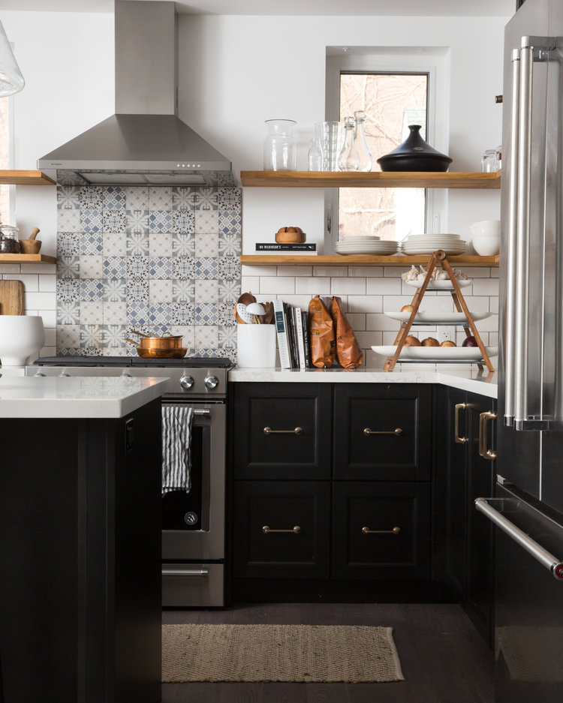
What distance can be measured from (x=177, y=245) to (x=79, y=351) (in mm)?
730

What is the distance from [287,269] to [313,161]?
0.55 m

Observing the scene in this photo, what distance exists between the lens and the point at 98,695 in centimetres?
148

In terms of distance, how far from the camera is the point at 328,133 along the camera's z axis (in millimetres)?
3395

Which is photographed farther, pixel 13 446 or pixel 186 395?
pixel 186 395

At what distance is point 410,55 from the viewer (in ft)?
11.9

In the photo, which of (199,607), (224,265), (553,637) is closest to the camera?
(553,637)

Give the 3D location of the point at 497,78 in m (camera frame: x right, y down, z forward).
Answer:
(1.11, -1.40, 3.57)

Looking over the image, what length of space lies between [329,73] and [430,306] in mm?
1334

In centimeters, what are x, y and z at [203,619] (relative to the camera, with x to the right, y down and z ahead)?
(-31, 106, 276)

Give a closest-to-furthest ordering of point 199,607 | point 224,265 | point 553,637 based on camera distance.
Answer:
1. point 553,637
2. point 199,607
3. point 224,265

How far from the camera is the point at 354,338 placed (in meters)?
3.37

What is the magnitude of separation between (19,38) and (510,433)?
3.20 metres

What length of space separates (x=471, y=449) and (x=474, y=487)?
13 cm

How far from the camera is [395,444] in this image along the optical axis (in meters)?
2.89

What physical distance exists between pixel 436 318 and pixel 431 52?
4.95 ft

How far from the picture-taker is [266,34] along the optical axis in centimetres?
353

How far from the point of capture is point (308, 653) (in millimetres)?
2439

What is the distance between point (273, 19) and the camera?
3521 millimetres

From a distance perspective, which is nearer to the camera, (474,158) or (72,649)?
(72,649)

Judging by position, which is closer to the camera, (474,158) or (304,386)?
(304,386)

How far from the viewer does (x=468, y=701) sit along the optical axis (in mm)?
2111

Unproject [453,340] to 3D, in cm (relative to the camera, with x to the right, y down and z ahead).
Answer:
(88, -6, 357)
